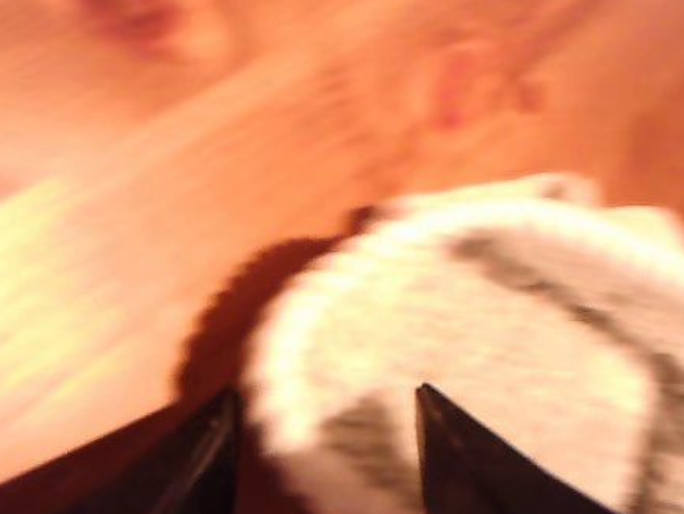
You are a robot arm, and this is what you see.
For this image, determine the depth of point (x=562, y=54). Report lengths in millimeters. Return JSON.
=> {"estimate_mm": 258}
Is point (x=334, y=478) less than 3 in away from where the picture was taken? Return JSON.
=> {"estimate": false}
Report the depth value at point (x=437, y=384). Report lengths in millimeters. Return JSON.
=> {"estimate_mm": 165}
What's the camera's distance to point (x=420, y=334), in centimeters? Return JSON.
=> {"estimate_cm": 16.2}
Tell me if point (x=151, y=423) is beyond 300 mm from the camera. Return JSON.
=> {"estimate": false}
